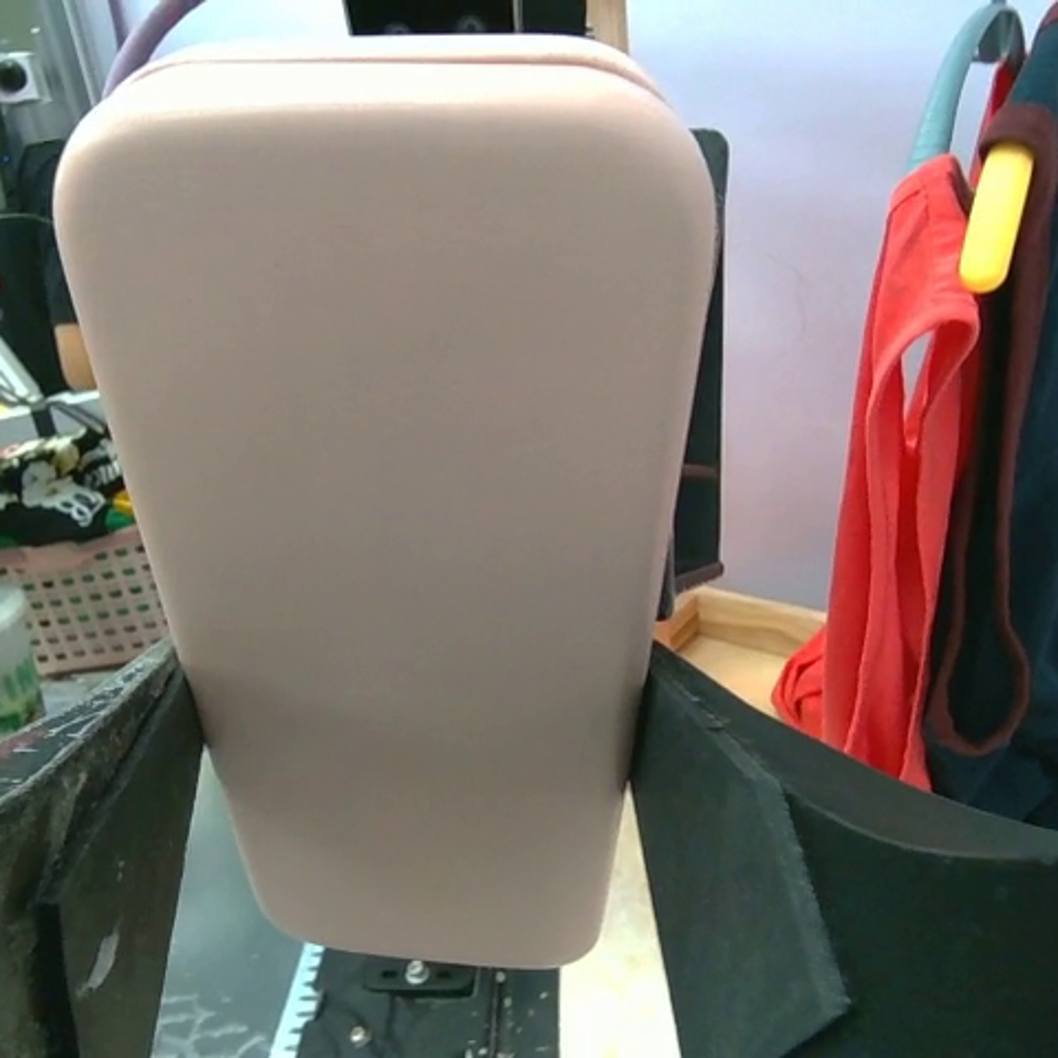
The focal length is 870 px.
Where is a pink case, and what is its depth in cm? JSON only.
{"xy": [393, 276], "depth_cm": 9.2}
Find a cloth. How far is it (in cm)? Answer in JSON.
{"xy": [1039, 732], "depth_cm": 47.8}
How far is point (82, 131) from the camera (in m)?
0.089
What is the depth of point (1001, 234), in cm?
29.8
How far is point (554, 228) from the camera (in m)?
0.087
